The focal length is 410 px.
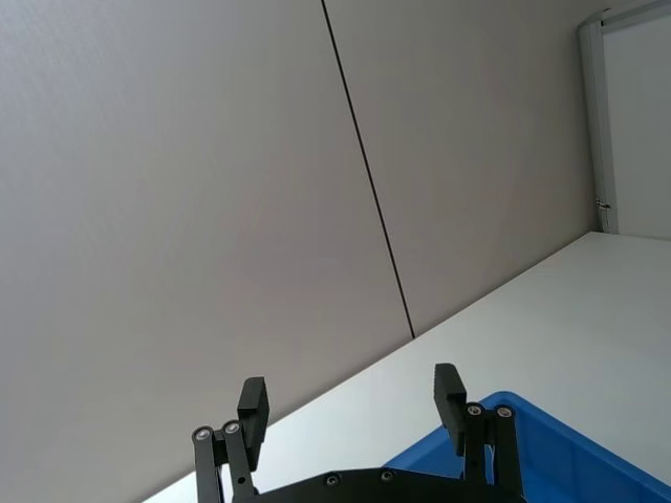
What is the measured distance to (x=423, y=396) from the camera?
18.98 inches

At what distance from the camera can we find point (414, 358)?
55.1 centimetres

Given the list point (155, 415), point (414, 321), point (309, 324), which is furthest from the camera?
point (414, 321)

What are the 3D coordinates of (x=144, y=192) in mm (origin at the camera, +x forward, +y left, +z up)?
(422, 198, 54)

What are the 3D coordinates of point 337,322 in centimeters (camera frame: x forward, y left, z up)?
(54.8, 0.0, -10.2)

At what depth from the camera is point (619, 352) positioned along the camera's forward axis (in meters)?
0.457

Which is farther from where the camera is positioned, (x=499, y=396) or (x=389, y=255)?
(x=389, y=255)

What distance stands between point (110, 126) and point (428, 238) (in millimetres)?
418

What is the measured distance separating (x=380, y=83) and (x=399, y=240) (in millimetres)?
209

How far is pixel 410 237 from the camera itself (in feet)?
1.918

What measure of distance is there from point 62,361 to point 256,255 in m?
0.221

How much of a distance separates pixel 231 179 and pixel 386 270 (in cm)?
24.3

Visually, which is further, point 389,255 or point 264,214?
point 389,255

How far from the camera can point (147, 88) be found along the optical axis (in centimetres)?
41.0

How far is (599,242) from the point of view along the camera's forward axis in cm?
71.9

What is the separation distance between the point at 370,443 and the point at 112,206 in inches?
14.19

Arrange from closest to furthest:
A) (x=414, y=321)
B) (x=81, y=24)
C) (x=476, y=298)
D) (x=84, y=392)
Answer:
(x=81, y=24)
(x=84, y=392)
(x=414, y=321)
(x=476, y=298)

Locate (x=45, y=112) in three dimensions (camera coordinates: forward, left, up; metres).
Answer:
(0.375, 0.267, 0.122)

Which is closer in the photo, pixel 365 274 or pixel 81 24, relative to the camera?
pixel 81 24

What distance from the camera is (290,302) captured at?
1.685ft

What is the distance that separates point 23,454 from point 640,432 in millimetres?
575

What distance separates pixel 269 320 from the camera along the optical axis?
50.4cm

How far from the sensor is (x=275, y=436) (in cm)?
48.0
